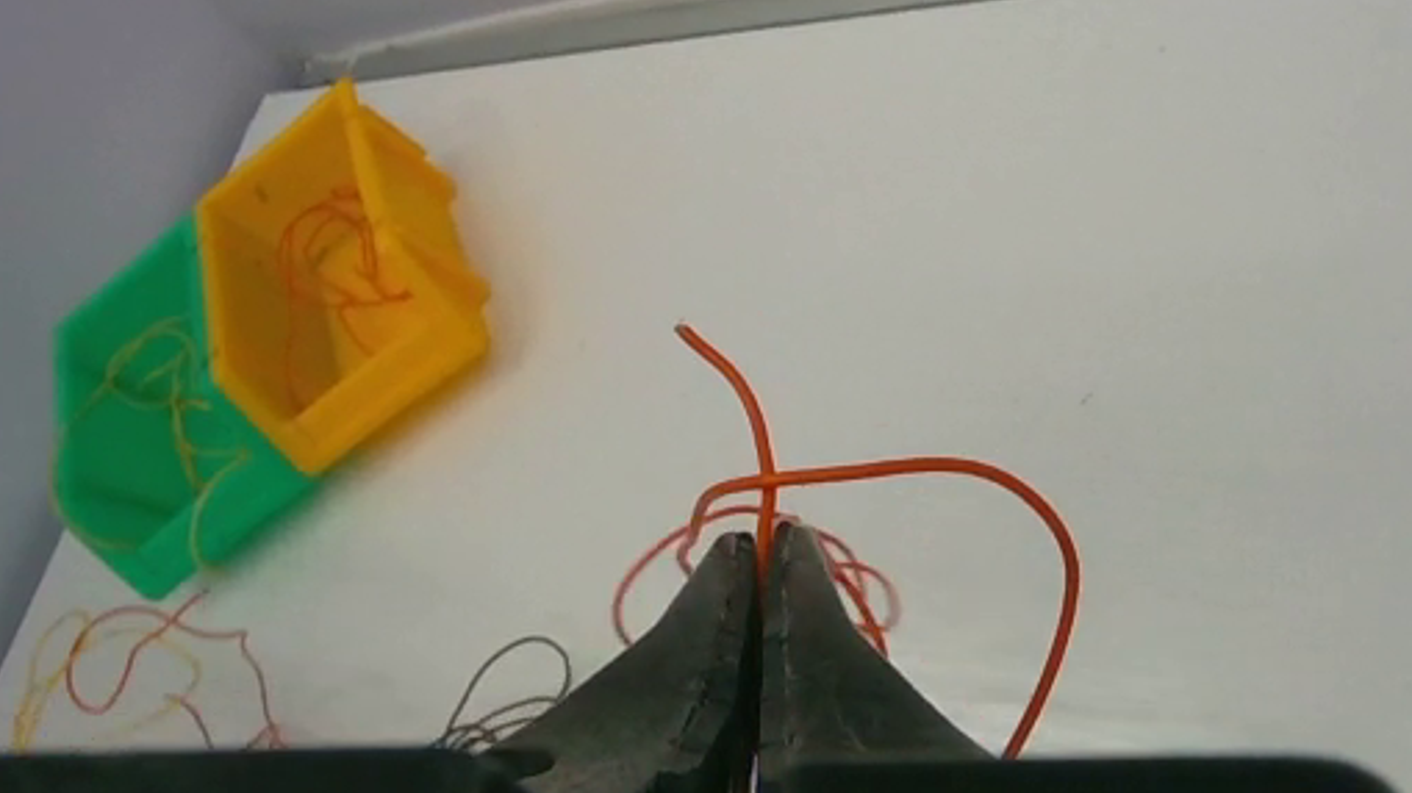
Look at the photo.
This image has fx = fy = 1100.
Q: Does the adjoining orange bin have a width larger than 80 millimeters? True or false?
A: true
